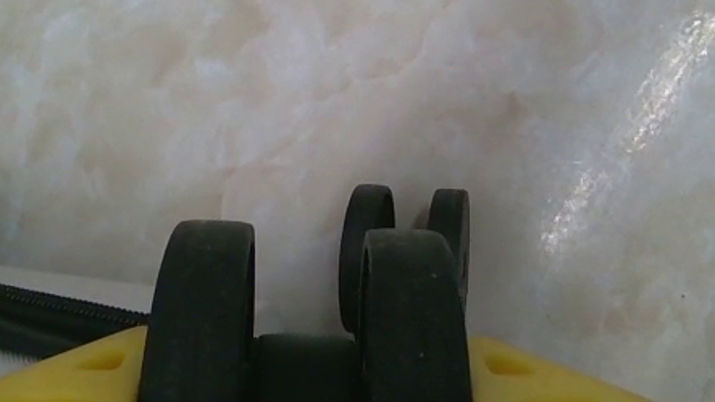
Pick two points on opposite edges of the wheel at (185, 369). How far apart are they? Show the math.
Real size ≈ 1.2 cm
Endpoints: (142, 367), (248, 373)
Apparent size = √((248 - 142)² + (373 - 367)²) = 106 px
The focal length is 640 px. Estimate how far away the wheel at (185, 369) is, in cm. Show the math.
Distance from the camera = focal length · real size / apparent size = 640 · 1.2 / 106 = 7.2 cm
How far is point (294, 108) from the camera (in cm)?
29.2
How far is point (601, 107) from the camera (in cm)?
25.3
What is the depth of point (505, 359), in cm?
8.2
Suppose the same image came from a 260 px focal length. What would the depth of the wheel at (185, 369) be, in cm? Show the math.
Distance from the camera = focal length · real size / apparent size = 260 · 1.2 / 106 = 2.9 cm
